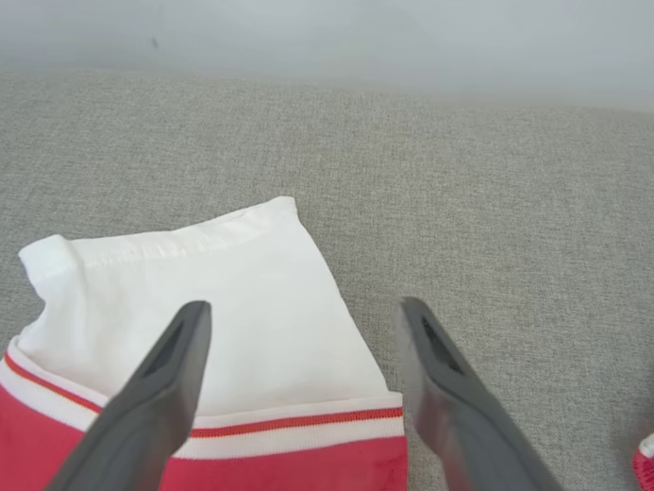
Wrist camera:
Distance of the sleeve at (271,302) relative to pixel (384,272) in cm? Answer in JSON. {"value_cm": 5.9}
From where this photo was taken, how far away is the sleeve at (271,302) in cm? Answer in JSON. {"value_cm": 20.2}
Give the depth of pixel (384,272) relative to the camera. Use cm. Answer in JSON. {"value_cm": 22.7}
